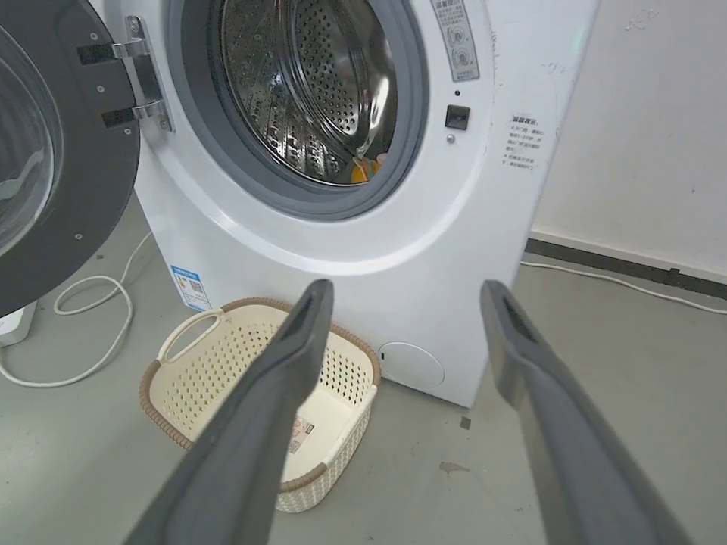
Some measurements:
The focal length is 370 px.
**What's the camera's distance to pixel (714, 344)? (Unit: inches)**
About 28.4in.

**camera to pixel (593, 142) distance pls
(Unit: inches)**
About 30.1in.

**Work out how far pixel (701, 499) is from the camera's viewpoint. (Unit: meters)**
About 0.501m.

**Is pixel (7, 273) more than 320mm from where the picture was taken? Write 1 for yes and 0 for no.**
1

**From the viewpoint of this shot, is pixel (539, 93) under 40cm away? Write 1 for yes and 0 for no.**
1

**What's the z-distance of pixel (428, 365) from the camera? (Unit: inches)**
About 23.0in.

